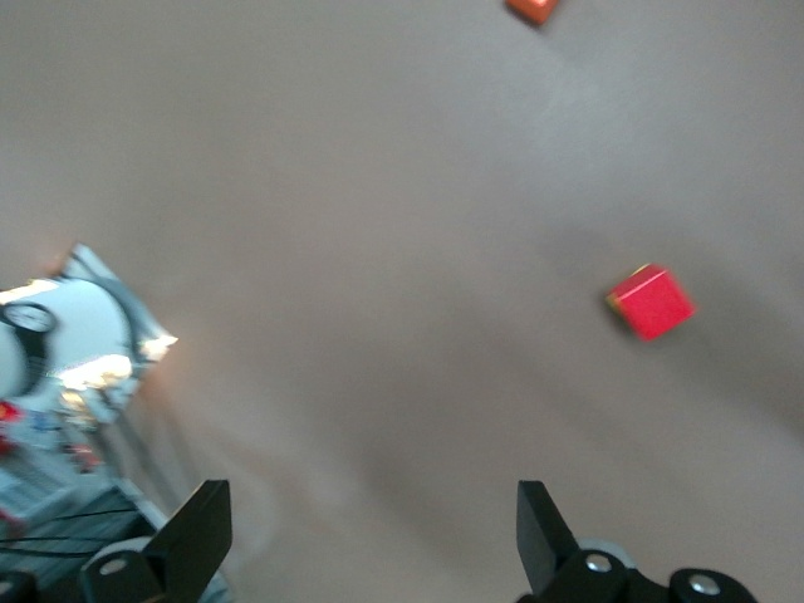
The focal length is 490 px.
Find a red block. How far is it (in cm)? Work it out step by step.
Pixel: (650, 302)
Endpoints: (631, 275), (670, 329)
Size in the image = sqrt((670 - 631)**2 + (329 - 275)**2) = 67 px
True size ~ 6.7 cm
Distance = focal length * true size / size in the image = 490 * 6.7 / 67 = 49.0 cm
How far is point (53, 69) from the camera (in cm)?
64.7
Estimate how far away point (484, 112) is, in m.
0.525
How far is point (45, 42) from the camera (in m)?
0.640
